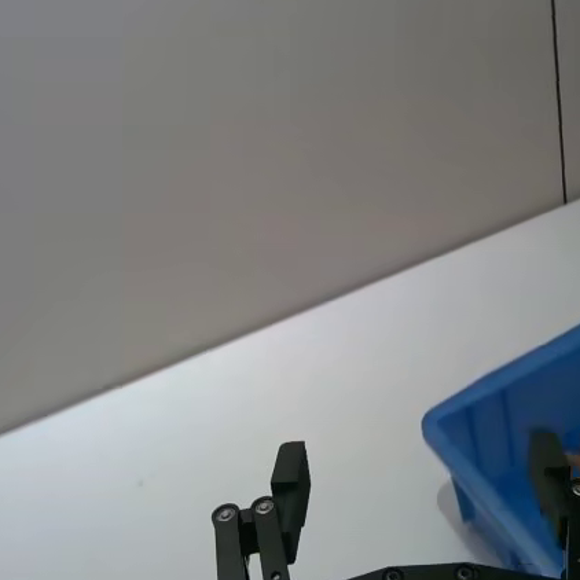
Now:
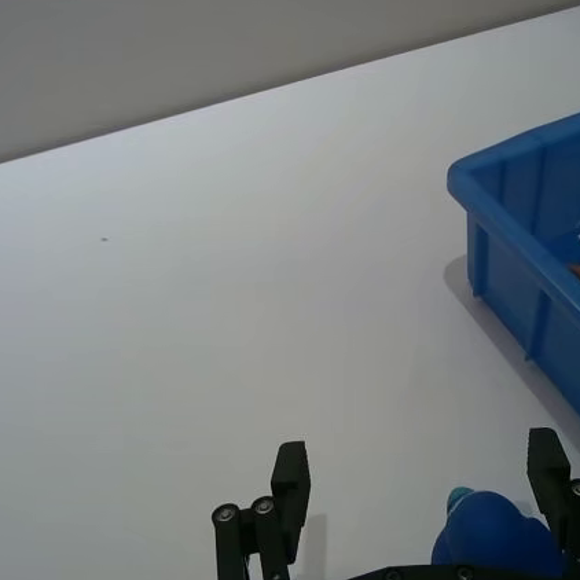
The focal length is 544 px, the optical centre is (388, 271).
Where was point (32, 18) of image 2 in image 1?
[91, 295]
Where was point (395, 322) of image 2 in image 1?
[395, 551]
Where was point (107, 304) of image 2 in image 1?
[143, 552]
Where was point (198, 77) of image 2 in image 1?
[223, 318]
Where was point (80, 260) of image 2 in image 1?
[121, 508]
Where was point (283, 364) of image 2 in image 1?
out of view
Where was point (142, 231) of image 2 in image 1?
[174, 474]
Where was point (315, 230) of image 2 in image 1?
[323, 461]
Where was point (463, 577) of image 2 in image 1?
on the gripper
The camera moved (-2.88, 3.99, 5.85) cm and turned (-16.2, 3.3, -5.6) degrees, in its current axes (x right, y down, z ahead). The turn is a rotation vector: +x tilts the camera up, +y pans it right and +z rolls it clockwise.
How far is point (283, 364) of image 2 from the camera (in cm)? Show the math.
Same point in image 1: out of view, so can't triangulate
Estimated depth ≈ 25.6 cm
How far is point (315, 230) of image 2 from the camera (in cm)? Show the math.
Same point in image 1: (323, 461)
Lens distortion: small
With the camera's turn undone = (323, 461) rotated by (16.2, -3.3, 5.6) degrees = (285, 293)
Disparity in y = 293 - 230 = 63 px
Pixels from centre = 293 - 271 = 22 px
Depth = (focal length · move down - pixels from centre · move ahead) / disparity = (544 · 3.99 - 22 · 5.85) / 63 = (2170.56 - 128.7) / 63 = 2041.86 / 63 = 32.4 cm
